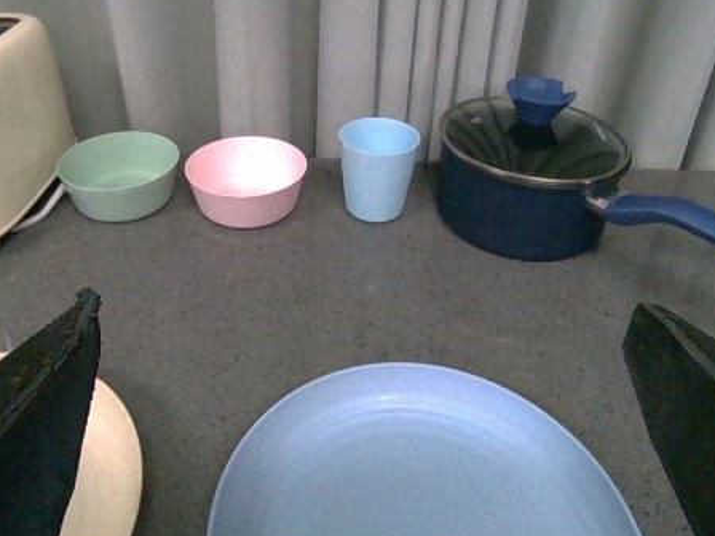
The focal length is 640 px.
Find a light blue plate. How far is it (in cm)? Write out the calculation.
Position in the image: (425, 465)
Edges: (230, 457), (594, 457)
Span in pixels = 594 - 230 = 364 px
Actual span ~ 20.7 cm
Distance from the camera = focal length * actual span / span in pixels = 640 * 20.7 / 364 = 36.4 cm
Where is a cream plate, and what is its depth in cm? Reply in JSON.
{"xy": [118, 465], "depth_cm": 35.2}
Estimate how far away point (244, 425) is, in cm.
40.6
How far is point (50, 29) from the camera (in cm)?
67.1
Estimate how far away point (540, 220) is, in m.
0.529
